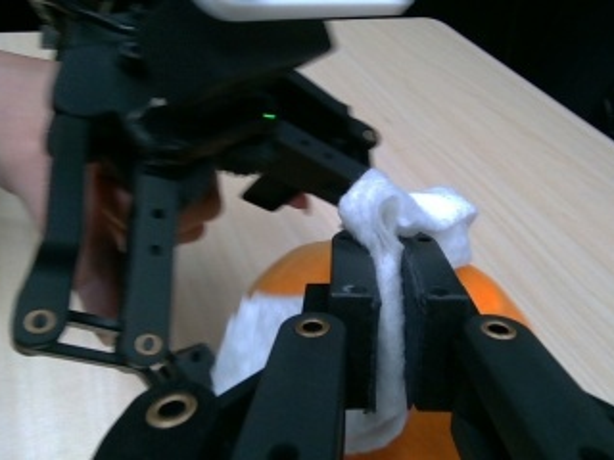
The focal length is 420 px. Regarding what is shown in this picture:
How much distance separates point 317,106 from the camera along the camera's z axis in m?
0.163

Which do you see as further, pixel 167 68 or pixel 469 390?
pixel 167 68

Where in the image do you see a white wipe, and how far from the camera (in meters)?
(403, 219), 0.090 meters

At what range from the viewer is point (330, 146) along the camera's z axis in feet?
0.557

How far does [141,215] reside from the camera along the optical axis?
4.80 inches

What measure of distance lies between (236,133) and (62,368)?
15.6 centimetres

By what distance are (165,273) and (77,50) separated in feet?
0.227

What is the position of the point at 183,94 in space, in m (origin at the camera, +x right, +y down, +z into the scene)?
(-0.035, -0.038, 0.120)

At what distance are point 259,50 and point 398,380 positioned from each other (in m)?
0.093

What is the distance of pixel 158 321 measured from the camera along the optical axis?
11.5cm

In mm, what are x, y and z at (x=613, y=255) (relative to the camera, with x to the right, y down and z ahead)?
(251, 21, 321)

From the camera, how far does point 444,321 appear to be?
2.78 inches

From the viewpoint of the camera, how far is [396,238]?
9.2 centimetres

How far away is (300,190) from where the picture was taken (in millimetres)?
169

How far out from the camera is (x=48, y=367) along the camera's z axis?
0.211 m

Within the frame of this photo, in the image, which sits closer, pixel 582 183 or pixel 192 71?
pixel 192 71

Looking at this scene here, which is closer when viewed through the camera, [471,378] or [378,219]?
[471,378]
